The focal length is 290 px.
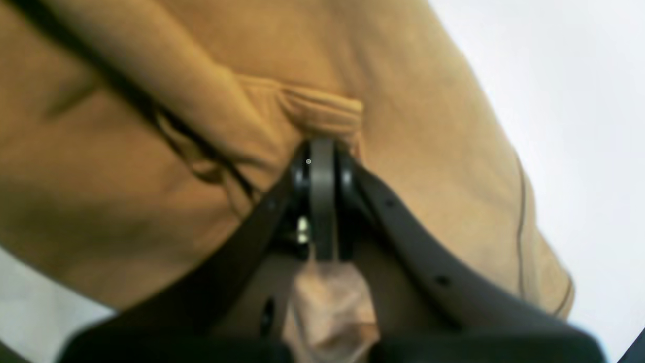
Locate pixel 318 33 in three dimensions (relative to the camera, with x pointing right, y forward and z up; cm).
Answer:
(-0.2, 12.7, 6.5)

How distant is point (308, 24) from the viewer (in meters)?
0.125

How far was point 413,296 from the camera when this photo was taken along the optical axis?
6.2 centimetres

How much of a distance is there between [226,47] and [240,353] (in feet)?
0.384

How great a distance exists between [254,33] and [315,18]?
2.7 centimetres

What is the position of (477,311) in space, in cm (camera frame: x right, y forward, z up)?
(2.7, 5.0, -2.3)

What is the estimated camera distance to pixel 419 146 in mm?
150

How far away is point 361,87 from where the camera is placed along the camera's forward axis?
0.136 meters

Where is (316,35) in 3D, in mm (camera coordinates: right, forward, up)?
(-2, 127, 65)

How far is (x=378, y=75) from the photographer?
0.136 metres

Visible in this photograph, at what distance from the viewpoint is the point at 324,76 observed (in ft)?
0.426

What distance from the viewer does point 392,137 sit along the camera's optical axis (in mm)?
143

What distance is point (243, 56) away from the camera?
12.2cm

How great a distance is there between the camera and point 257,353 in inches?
1.54
